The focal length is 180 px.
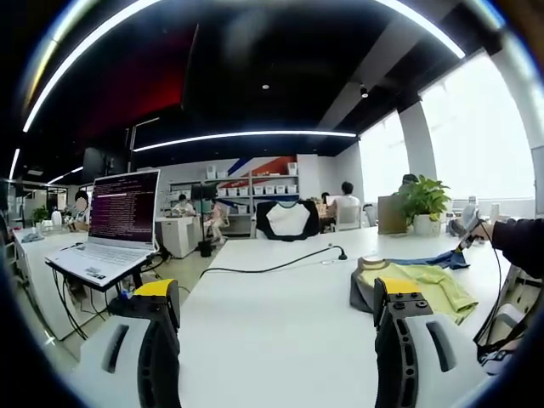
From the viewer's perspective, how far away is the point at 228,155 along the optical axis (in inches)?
221.01

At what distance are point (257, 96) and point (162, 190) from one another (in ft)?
15.268

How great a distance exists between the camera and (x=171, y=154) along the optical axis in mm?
5013

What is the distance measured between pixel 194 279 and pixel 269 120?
3.498 meters

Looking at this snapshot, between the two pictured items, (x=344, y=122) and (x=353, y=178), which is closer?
(x=344, y=122)

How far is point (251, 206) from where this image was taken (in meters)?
5.230

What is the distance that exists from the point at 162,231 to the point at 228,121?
9.022 ft

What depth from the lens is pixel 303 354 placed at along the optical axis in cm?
20.5

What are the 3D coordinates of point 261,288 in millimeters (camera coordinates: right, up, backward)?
(-48, -248, -469)

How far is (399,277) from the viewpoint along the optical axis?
0.405 meters

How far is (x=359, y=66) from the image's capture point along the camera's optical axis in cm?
174.8

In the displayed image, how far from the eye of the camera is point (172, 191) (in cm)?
531.9

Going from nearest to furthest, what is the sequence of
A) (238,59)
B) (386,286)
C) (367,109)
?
(386,286)
(238,59)
(367,109)

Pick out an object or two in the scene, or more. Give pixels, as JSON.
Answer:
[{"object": "black cable", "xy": [263, 271]}]

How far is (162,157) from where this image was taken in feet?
16.661

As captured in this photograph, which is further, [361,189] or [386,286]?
[361,189]

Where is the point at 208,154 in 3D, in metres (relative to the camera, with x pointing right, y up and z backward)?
(-2.273, 1.558, -5.401)

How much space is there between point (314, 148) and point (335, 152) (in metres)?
0.779
